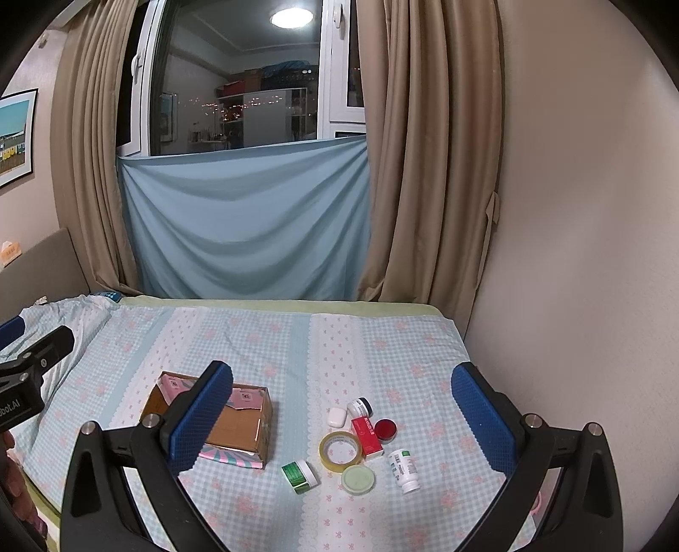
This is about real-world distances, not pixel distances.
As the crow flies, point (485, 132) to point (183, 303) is 54.0 inches.
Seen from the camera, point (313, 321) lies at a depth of 36.3 inches.
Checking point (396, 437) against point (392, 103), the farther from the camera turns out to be point (392, 103).
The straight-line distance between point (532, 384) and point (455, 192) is 27.7 inches.
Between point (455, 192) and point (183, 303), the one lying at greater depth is point (183, 303).
